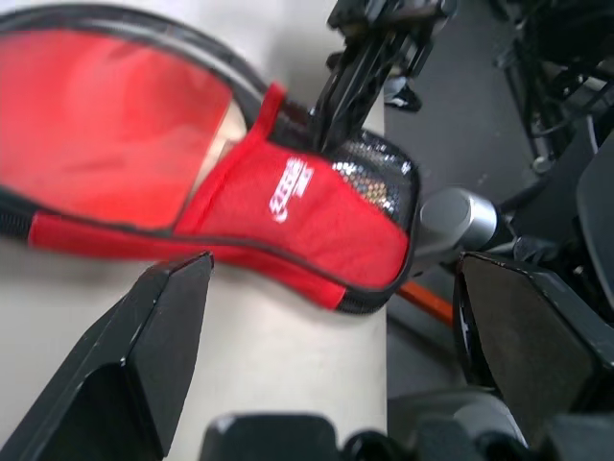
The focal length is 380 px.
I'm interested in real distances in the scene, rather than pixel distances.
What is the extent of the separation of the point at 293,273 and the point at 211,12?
0.848 ft

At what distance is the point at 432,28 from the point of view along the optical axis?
0.226 m

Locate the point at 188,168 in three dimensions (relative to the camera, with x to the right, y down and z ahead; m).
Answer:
(-0.067, -0.037, 0.215)

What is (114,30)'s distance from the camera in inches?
9.21

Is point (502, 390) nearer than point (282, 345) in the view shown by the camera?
Yes

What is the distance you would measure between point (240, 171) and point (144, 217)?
56 millimetres

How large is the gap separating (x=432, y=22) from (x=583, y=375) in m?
0.222

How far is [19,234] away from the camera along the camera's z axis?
0.565 ft

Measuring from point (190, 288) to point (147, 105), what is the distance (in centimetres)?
17.9

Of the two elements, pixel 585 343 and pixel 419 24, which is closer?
pixel 585 343

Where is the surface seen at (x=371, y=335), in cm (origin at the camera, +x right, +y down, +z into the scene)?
(4.0, 6.2, 22.8)

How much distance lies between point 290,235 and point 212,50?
0.485 ft

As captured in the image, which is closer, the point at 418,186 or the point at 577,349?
the point at 577,349

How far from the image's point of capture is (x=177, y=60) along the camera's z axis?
246mm

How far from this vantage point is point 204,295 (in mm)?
97

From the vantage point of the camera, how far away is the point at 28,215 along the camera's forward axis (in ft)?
0.554

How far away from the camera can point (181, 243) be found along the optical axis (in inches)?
7.38

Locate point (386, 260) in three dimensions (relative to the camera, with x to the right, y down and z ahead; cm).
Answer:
(4.8, 1.6, 22.3)

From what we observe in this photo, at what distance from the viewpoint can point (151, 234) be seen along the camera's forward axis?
18.5 cm

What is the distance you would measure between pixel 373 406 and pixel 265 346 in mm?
70

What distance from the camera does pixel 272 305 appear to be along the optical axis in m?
0.221
